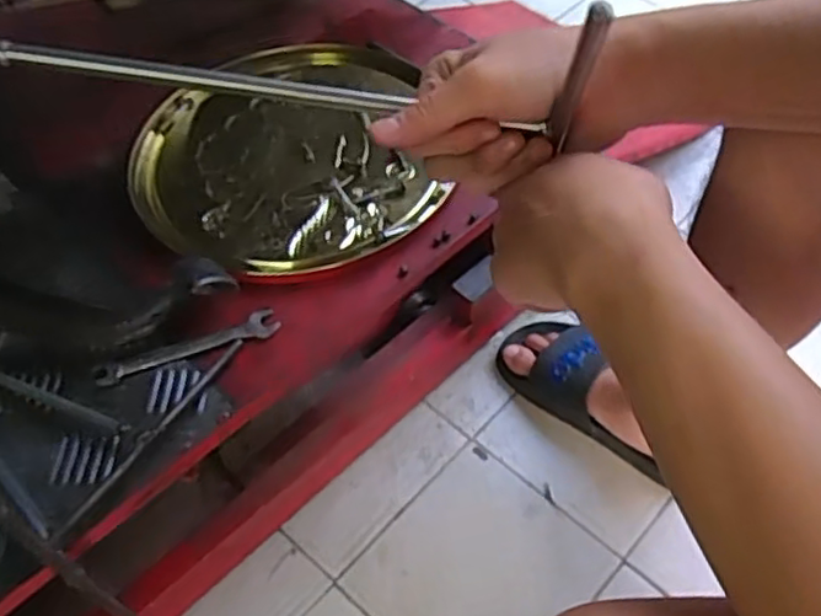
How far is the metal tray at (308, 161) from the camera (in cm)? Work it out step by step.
Edge pixels: (125, 185), (450, 187)
Real size across the view: about 26.4 cm
Size in pixels = sqrt((450 - 125)^2 + (187 - 185)^2) = 325 px
Focal length: about 800 px
Distance = focal length * real size / size in pixels = 800 * 26.4 / 325 = 65.0 cm
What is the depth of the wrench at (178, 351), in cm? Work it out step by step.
Edge pixels: (95, 375), (280, 320)
Real size across the view: about 13.1 cm
Size in pixels = sqrt((280 - 95)^2 + (375 - 320)^2) = 193 px
Distance = focal length * real size / size in pixels = 800 * 13.1 / 193 = 54.3 cm
